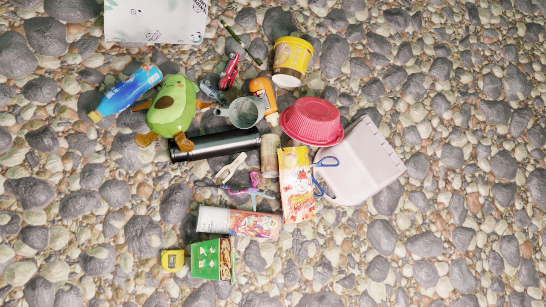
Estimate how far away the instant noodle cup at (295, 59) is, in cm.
116.5
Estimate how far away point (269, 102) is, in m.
1.106
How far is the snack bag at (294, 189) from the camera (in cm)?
106.3
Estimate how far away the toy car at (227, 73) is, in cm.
114.0
